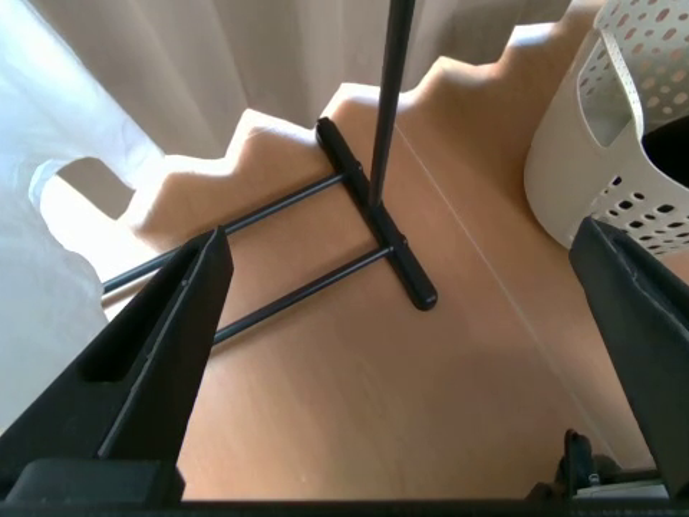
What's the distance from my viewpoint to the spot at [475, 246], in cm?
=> 85.8 centimeters
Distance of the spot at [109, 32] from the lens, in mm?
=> 546 millimeters
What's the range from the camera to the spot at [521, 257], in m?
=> 0.849 meters
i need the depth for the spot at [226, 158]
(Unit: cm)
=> 92.3 centimeters
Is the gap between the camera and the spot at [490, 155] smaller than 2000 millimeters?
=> Yes
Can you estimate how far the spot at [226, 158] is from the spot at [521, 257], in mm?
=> 595 millimeters
